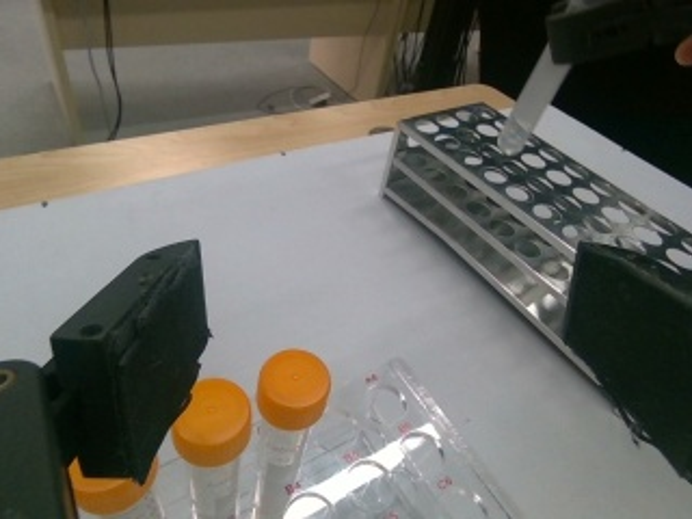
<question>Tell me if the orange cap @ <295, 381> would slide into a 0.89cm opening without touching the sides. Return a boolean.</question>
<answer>false</answer>
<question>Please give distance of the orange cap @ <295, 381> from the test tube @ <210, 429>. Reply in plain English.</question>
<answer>The distance of the orange cap @ <295, 381> from the test tube @ <210, 429> is about 2.7cm.</answer>
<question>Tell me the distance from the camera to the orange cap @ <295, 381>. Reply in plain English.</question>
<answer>The camera sees the orange cap @ <295, 381> at a depth of 13.4cm.</answer>
